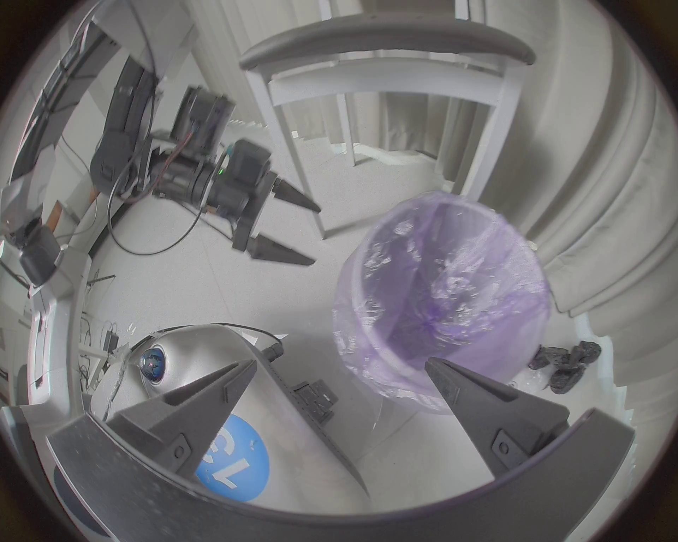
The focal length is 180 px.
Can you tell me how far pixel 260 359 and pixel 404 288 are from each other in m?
0.21

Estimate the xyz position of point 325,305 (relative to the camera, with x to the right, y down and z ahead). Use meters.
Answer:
(-0.031, 0.079, 0.429)

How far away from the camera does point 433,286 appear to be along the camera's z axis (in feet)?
0.82

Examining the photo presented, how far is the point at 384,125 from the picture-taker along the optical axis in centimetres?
54.9

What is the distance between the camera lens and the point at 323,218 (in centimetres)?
55.6

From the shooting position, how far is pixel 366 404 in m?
0.32

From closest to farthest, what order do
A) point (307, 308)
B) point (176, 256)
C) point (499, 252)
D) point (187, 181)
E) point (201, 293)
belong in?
point (187, 181), point (499, 252), point (307, 308), point (201, 293), point (176, 256)

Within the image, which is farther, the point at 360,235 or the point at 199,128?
the point at 360,235

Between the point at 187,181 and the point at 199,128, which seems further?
the point at 187,181

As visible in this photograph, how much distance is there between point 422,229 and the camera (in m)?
0.23

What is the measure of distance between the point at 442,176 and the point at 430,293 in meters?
0.54

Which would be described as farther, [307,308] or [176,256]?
[176,256]

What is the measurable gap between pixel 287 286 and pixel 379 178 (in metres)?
0.48

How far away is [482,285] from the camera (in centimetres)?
21.6

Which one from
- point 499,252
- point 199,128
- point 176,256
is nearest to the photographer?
point 199,128

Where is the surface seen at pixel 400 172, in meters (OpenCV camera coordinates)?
(0.228, -0.364, 0.600)

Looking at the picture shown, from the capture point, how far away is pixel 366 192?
1.883 ft

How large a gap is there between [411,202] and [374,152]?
2.044 feet

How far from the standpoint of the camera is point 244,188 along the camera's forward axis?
0.17 metres

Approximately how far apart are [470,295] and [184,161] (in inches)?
15.54

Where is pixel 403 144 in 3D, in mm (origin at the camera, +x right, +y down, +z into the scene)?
(250, -487, 592)

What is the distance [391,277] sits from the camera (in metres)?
0.21

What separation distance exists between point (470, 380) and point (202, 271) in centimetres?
73.0
